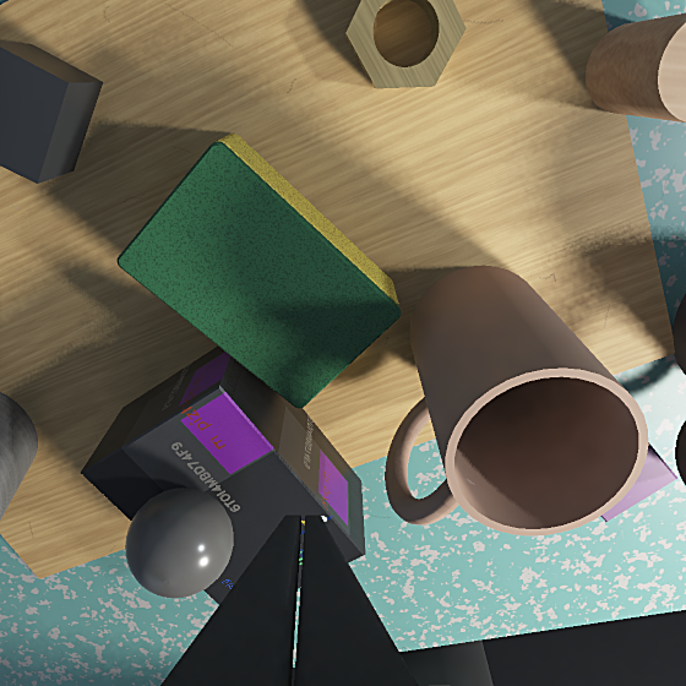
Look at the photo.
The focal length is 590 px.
Any idea how far the box at pixel (229, 459) is from the sponge at pixel (262, 272)?
=> 3.2 inches
closer to camera: the mug at pixel (526, 431) or the block at pixel (42, 112)?
=> the block
Depth of the nut at pixel (426, 69) from the viewer?
=> 8.7 inches
The box at pixel (229, 459) is how far from the camera?
=> 9.9 inches
Could you estimate how far the sponge at pixel (262, 272) is from the camera?
=> 9.2 inches
Between the nut at pixel (426, 69) and the mug at pixel (526, 431), how far is it?
=> 6.0 inches
Say whether the cylinder at pixel (641, 69) sits closer to the lens than the spot at (330, 490) does. Return a boolean.
=> true
